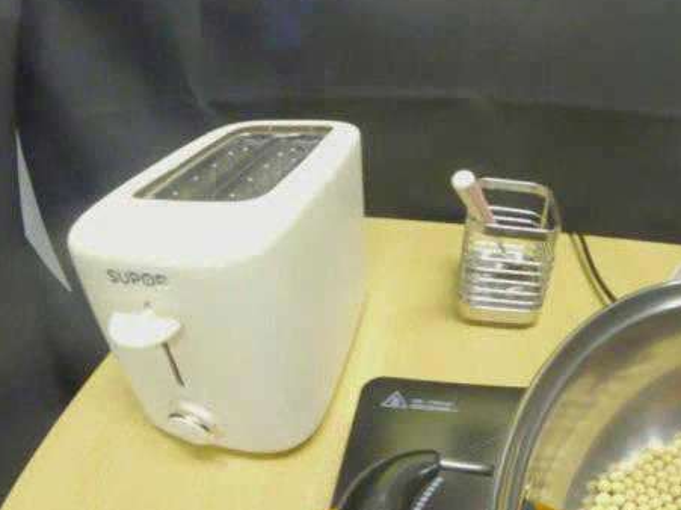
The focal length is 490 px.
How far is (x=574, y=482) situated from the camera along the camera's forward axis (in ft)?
0.553

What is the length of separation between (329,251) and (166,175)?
0.393ft

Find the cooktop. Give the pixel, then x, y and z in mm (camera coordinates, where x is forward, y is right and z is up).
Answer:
(432,427), at (238, 46, -105)

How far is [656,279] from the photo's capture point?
17.54 inches

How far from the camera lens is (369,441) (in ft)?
0.778

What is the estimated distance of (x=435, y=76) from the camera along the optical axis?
0.510m

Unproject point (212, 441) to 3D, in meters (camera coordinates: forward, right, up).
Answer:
(0.284, -0.088, -0.133)

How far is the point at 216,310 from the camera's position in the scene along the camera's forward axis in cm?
22.1

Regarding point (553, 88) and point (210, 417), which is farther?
point (553, 88)

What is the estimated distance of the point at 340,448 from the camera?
29.6cm

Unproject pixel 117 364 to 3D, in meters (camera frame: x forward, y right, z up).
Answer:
(0.379, -0.198, -0.102)

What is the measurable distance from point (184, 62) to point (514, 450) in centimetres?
59.9

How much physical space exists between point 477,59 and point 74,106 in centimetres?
54.2

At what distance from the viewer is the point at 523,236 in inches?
14.74

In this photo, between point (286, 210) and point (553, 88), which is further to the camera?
point (553, 88)

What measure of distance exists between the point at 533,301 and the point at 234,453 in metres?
0.281

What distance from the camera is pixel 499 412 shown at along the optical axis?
242 millimetres
